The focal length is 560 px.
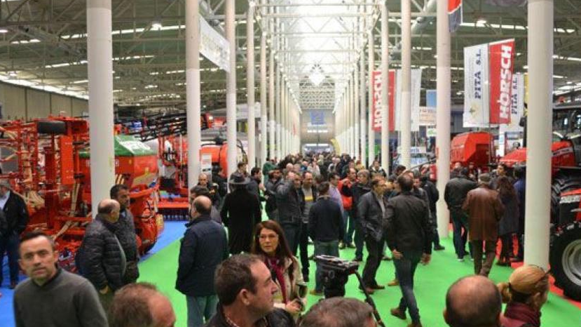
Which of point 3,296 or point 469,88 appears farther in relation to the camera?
point 469,88

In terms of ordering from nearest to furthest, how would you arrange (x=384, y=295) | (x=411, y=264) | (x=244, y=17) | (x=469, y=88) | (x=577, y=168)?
(x=411, y=264)
(x=384, y=295)
(x=577, y=168)
(x=469, y=88)
(x=244, y=17)

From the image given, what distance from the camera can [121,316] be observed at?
7.01ft

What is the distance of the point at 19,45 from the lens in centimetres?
2700

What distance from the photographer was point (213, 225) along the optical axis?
507 cm

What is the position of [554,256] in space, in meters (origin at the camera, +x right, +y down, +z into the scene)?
(3.55, 1.25, 7.35)

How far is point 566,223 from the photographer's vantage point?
27.4 feet

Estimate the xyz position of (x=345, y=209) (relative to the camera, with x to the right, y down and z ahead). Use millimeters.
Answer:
(1087, 912, 11010)

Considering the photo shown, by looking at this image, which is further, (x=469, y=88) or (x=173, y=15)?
(x=173, y=15)

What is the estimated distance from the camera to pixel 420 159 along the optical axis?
26.4 meters

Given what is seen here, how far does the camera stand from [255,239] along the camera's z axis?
4198 millimetres

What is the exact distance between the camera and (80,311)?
302 cm

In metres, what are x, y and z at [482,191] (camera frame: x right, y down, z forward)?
(2.82, 0.41, 8.09)

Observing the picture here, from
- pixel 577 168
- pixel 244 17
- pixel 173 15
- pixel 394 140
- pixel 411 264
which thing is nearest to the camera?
pixel 411 264

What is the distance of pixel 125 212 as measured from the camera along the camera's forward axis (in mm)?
5924

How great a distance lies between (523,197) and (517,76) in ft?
28.0

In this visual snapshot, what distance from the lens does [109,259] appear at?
15.7ft

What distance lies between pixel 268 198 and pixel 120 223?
4.10 meters

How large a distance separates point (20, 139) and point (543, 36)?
8.63 metres

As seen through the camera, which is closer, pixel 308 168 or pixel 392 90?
pixel 308 168

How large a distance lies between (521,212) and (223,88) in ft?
136

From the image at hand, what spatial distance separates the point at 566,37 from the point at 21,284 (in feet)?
83.0

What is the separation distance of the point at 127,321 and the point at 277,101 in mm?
36264
